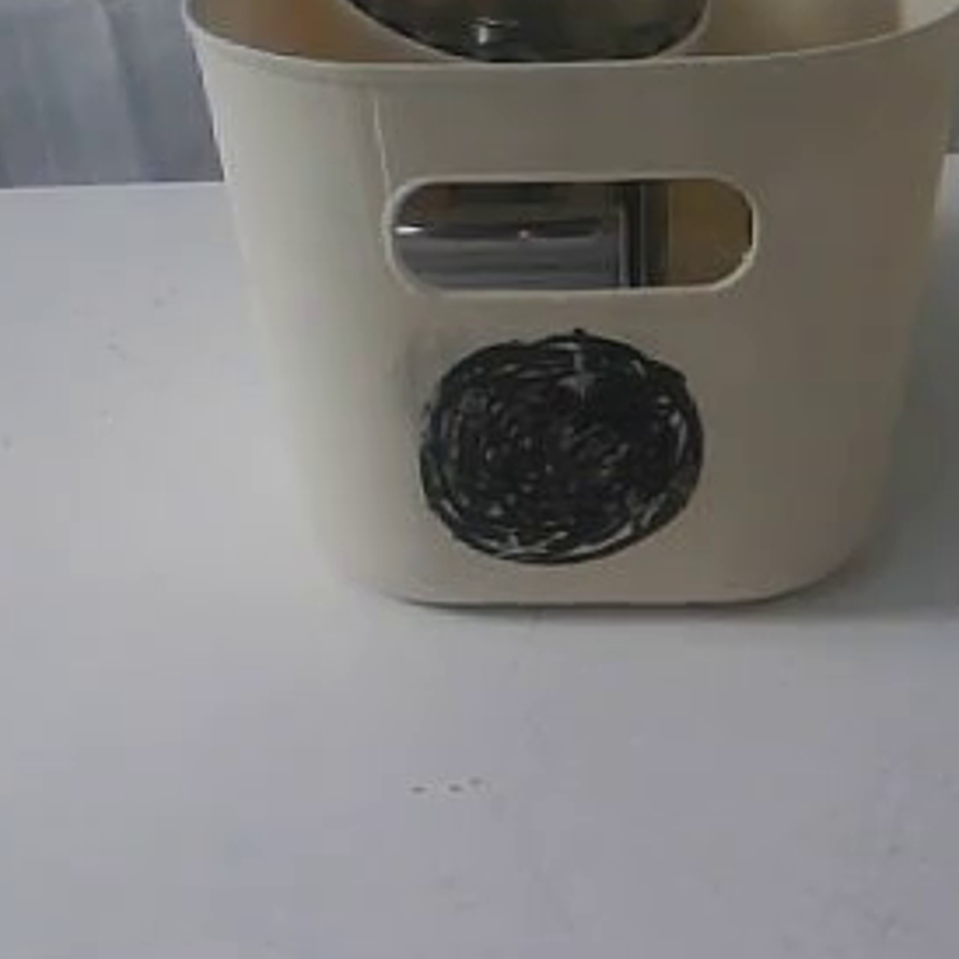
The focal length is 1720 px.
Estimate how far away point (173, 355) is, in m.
0.576
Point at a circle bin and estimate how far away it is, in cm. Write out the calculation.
Location: (677, 439)
Edges: (243, 255), (925, 255)
Apparent size = 925 - 243 = 682 px
Actual size: about 15.7 cm
Depth = focal length * actual size / apparent size = 1720 * 15.7 / 682 = 39.6 cm
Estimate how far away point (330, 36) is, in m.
0.468
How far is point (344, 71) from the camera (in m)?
0.350
